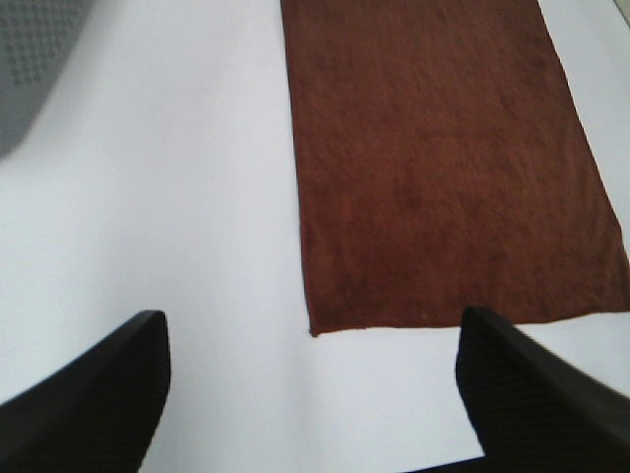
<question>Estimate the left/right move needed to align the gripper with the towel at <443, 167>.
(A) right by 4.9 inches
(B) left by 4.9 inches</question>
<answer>A</answer>
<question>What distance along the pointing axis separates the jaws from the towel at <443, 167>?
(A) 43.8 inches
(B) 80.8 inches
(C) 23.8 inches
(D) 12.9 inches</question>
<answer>D</answer>
